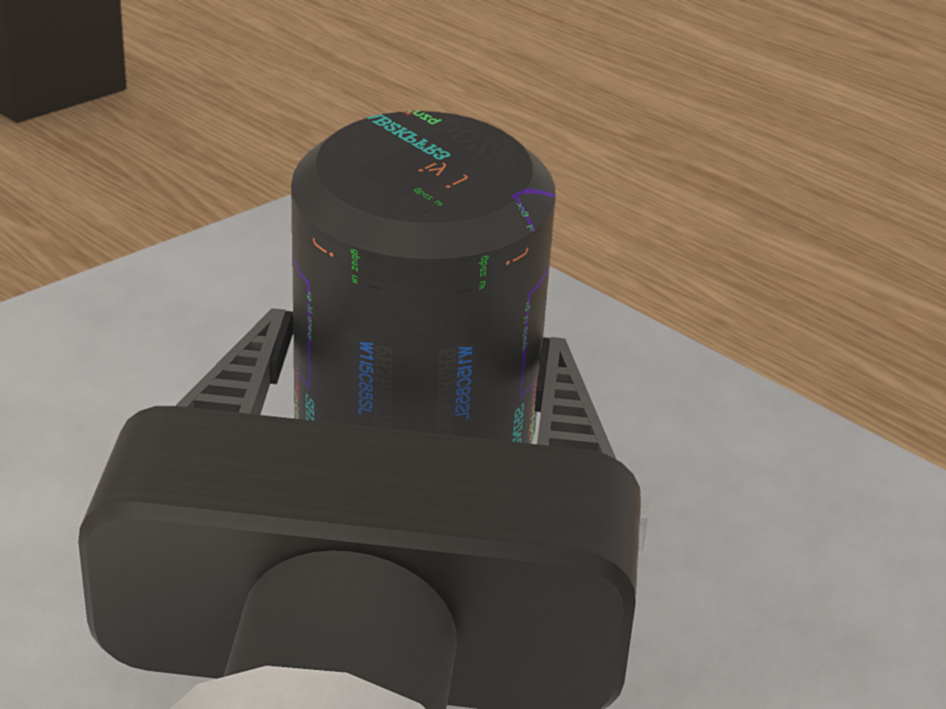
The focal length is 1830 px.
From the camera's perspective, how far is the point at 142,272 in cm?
73.3

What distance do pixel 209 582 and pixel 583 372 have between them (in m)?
0.311

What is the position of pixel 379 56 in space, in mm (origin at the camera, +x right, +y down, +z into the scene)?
(-163, -517, 3174)

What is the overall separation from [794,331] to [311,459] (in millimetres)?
2085

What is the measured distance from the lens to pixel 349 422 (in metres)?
0.459

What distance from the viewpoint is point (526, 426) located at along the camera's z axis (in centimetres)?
47.7

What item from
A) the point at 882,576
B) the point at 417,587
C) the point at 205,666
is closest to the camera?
the point at 417,587

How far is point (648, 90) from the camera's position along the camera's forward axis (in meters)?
3.092

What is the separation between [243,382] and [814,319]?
6.800 feet

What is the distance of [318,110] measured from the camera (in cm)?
297.5

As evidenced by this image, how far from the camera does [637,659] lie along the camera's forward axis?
545 millimetres

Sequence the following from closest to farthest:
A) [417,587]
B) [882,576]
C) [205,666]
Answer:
1. [417,587]
2. [205,666]
3. [882,576]

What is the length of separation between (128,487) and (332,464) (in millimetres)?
43

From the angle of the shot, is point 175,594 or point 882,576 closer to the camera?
point 175,594

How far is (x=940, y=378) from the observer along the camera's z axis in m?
2.340

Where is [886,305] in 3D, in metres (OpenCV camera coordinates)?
(0.564, -0.067, 2.496)

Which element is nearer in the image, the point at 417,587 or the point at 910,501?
the point at 417,587

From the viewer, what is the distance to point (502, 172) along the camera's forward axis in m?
0.445

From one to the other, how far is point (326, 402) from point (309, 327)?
0.020m

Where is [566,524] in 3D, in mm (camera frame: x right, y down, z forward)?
(20, 35, 381)

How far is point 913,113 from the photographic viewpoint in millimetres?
3048

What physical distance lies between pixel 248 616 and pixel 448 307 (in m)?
0.097

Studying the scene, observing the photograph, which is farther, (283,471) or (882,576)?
(882,576)
